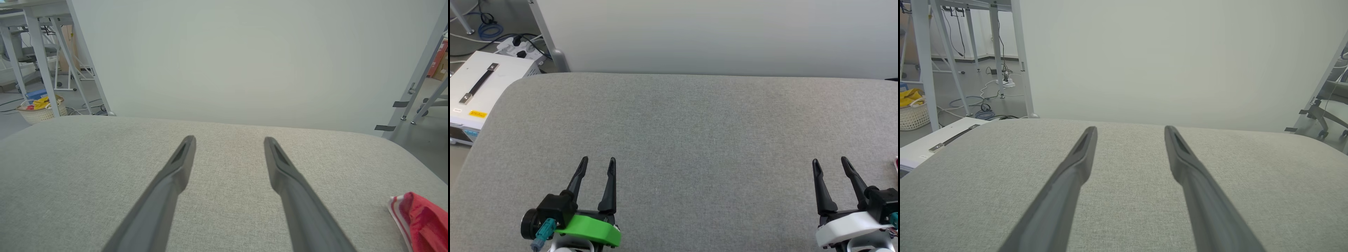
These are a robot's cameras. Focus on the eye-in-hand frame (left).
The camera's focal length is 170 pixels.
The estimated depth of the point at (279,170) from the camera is 8 cm.
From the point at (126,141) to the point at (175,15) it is 43 cm.
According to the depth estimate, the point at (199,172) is 30 cm from the camera.
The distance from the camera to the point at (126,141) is 39 cm.
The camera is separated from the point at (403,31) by 44 cm.
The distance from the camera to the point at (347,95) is 55 cm.
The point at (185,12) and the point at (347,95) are 59 cm apart.
